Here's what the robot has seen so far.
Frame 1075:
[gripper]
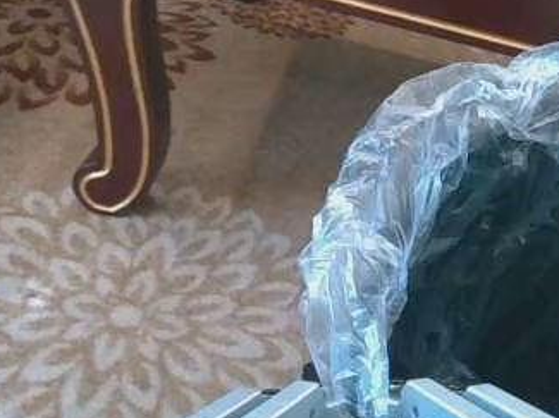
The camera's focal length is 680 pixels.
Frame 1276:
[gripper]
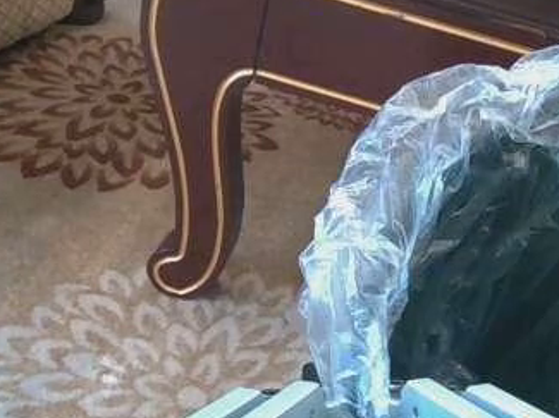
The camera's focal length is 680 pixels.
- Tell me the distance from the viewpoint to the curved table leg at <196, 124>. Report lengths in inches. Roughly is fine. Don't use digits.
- twenty-eight inches
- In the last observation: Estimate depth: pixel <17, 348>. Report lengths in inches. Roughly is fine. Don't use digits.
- twenty-nine inches
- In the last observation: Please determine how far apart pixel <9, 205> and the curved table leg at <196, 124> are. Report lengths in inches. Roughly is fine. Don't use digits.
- fourteen inches
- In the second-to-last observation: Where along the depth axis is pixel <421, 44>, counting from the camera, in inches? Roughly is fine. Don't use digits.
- fifty-three inches
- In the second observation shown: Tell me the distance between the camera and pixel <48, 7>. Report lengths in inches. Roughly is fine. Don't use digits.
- fifty-one inches
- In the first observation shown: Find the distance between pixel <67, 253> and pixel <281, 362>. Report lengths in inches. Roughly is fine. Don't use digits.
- ten inches
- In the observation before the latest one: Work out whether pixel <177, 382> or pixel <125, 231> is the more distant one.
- pixel <125, 231>
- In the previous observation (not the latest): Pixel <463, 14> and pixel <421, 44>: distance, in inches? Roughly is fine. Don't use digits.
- thirty-one inches
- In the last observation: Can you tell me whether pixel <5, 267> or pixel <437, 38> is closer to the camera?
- pixel <437, 38>
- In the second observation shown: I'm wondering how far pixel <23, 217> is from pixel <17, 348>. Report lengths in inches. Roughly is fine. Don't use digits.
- nine inches
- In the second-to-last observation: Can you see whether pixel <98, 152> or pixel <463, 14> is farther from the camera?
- pixel <98, 152>
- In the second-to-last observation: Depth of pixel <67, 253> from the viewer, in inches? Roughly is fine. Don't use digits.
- twenty-nine inches
